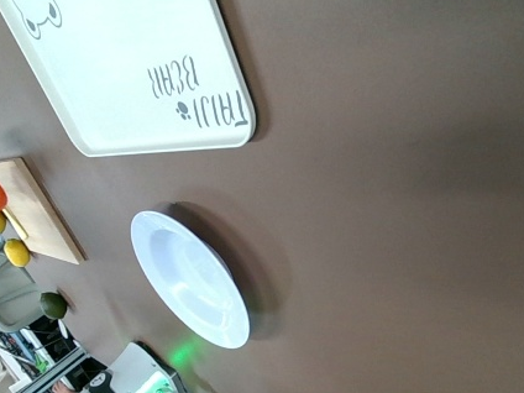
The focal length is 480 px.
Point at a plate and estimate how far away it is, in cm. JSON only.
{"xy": [192, 279], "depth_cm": 68.0}
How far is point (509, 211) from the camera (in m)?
0.31
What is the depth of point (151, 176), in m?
0.60
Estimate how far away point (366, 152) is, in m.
0.36
